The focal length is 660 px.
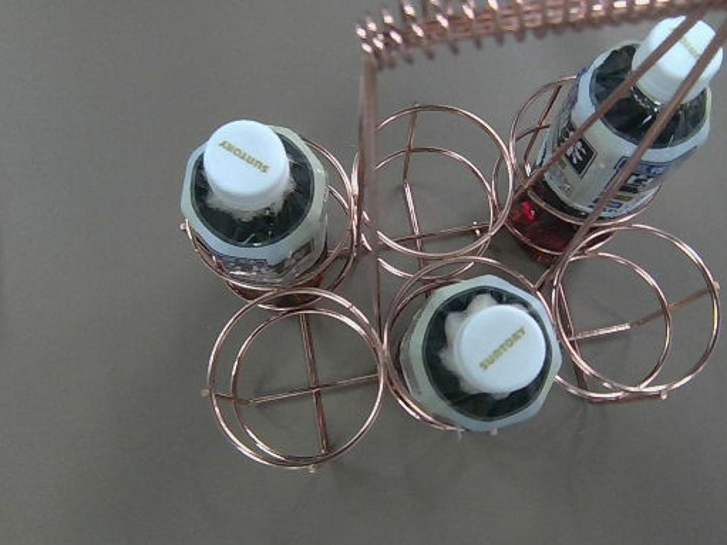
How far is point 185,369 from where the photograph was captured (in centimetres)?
43.8

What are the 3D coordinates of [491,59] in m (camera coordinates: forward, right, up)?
(0.493, 0.096, 0.161)

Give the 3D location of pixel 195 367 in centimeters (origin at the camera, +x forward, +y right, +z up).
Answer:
(43.8, -10.9, -6.2)

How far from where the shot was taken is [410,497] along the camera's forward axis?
0.42m

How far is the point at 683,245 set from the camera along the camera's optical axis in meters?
0.44

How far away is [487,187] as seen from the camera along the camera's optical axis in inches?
17.05

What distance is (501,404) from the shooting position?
9.89 inches

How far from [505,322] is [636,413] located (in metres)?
0.25

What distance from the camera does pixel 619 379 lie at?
43.4 cm

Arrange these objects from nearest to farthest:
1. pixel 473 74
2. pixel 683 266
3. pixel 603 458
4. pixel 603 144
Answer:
pixel 603 144 < pixel 603 458 < pixel 683 266 < pixel 473 74

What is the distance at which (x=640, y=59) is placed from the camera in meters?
0.26

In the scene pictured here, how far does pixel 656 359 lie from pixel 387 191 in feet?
0.71

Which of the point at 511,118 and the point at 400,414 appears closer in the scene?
the point at 400,414

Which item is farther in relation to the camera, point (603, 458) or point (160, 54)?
point (160, 54)

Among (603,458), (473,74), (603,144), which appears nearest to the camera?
(603,144)

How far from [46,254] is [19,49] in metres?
0.16

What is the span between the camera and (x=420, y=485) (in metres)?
0.42

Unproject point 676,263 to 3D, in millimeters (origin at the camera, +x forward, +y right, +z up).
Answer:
(453, 218, 6)

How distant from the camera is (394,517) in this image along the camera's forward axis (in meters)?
0.41

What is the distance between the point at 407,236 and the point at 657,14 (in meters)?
0.32

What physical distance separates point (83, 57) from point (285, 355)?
10.58 inches

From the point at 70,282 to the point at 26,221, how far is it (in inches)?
2.19

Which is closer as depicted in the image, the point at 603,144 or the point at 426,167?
the point at 603,144
